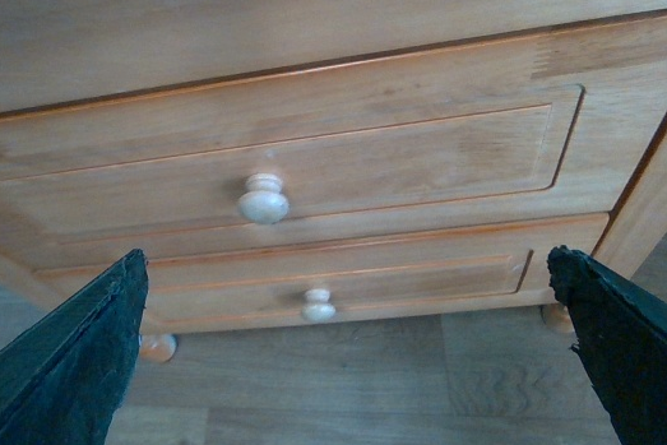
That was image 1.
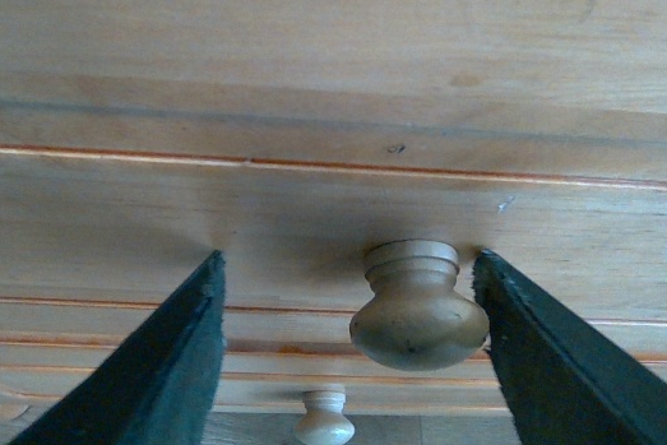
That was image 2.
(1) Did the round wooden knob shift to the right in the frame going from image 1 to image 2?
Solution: yes
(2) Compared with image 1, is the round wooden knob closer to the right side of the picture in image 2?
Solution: yes
